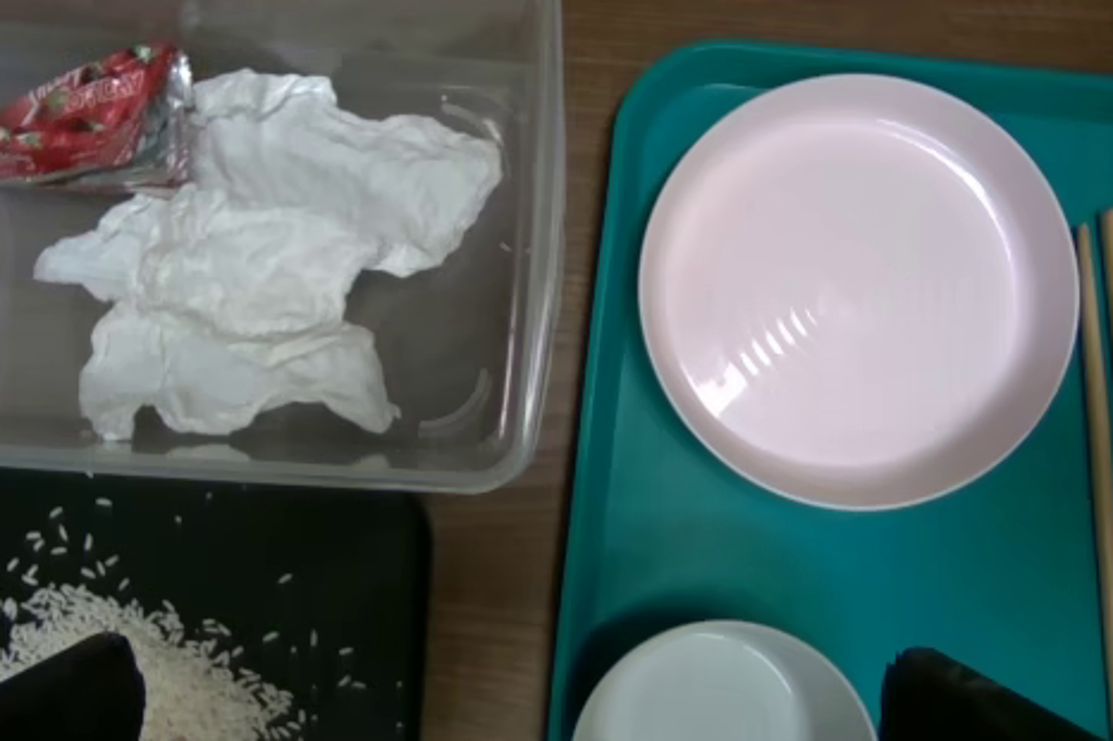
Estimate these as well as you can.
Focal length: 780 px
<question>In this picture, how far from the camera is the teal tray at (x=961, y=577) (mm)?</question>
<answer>The teal tray at (x=961, y=577) sits about 346 millimetres away.</answer>
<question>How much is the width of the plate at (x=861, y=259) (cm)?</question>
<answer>My estimate is 18.7 centimetres.</answer>
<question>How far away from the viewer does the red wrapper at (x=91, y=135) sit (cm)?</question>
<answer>It's 31.8 centimetres away.</answer>
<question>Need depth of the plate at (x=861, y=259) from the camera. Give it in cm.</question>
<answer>Estimated at 34.8 centimetres.</answer>
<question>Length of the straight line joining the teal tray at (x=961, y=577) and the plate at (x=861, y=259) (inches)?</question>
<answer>Just about 5.9 inches.</answer>
